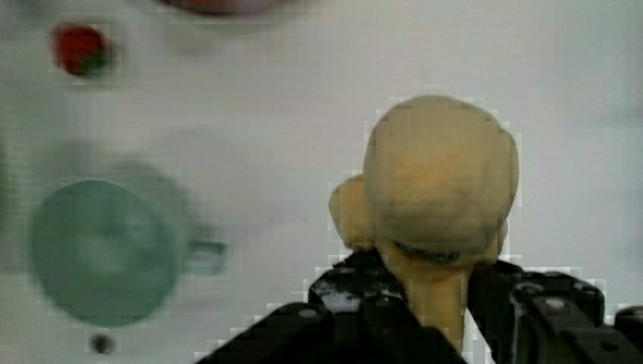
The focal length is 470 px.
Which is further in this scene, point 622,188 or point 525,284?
point 622,188

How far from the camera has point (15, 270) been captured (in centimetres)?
43.8

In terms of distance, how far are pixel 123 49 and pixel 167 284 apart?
227 mm

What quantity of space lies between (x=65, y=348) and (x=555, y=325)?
458mm

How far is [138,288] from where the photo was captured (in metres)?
0.425

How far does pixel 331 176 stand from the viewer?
428 mm

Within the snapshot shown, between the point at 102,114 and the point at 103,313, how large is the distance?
0.600 feet

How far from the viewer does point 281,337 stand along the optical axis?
9.6 cm

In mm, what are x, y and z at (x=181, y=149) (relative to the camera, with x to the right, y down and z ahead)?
(-138, -26, 438)

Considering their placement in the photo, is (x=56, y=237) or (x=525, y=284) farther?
(x=56, y=237)

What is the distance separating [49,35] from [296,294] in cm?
34.5

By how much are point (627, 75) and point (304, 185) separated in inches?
12.44

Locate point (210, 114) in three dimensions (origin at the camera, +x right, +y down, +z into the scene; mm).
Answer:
(-111, -59, 439)

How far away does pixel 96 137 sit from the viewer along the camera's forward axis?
0.443 metres

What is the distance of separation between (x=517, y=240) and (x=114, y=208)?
367 millimetres

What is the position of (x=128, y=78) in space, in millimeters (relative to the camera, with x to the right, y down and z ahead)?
(-191, -94, 447)

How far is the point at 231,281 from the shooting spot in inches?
16.83

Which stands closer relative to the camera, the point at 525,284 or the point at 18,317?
the point at 525,284

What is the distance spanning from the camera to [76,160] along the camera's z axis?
0.442m

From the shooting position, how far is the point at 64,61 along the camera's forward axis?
451mm

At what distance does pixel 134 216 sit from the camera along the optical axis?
434mm
